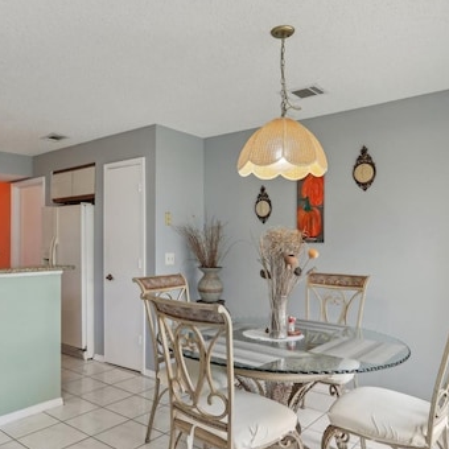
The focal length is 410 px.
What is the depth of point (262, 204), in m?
4.035
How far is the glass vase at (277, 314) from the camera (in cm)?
233.8
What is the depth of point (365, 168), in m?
3.407
